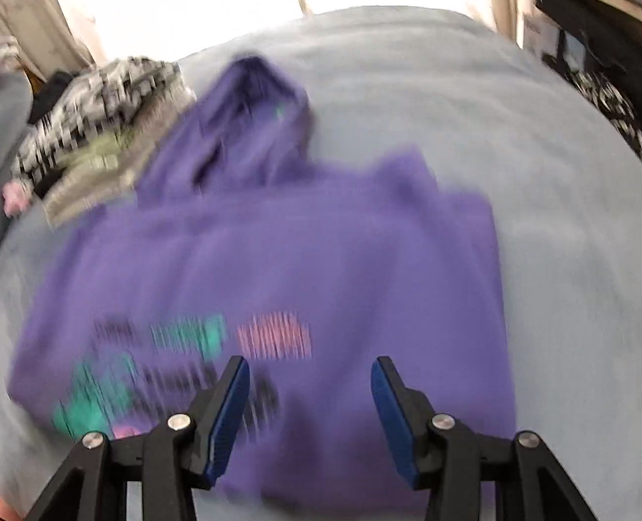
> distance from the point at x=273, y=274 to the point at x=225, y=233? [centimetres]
6.9
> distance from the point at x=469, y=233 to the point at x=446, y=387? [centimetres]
11.9
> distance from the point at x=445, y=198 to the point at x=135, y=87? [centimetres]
48.8
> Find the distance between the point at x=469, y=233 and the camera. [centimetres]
21.3
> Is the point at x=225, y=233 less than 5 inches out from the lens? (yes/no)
No.
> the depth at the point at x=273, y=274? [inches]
8.6
